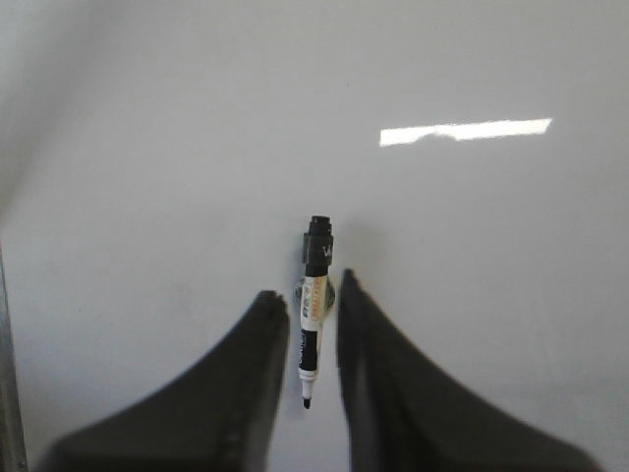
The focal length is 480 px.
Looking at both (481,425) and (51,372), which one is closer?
(481,425)

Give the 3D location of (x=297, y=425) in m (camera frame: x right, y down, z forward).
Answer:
(-0.014, 0.162, 0.373)

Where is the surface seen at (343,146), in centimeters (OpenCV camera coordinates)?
(2.1, -5.1, 35.8)

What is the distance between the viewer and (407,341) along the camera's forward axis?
9.5 centimetres

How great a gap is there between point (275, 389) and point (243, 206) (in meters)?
0.27

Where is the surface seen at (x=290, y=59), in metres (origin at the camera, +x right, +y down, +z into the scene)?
(-0.018, -0.115, 0.358)

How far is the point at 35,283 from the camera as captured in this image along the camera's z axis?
1.267 ft

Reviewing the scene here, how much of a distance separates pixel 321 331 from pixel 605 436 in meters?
0.22

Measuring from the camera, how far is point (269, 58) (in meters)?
0.36

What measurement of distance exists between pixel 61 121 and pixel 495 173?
331 millimetres

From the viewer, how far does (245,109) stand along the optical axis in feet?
1.19

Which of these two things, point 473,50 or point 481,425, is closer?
point 481,425

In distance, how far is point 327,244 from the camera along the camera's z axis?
1.101ft

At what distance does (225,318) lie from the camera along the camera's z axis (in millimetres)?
373

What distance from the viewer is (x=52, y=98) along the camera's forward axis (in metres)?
0.38

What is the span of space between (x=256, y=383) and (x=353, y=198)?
0.940ft

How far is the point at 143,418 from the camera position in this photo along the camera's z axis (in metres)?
0.07

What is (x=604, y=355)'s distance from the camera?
34.7 centimetres

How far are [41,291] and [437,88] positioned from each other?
343 mm

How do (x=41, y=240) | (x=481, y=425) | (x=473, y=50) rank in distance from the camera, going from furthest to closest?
1. (x=41, y=240)
2. (x=473, y=50)
3. (x=481, y=425)

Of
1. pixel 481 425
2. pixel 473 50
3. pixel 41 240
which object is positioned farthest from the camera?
pixel 41 240

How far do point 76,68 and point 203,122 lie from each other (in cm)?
10.8

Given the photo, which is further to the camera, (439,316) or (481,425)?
(439,316)
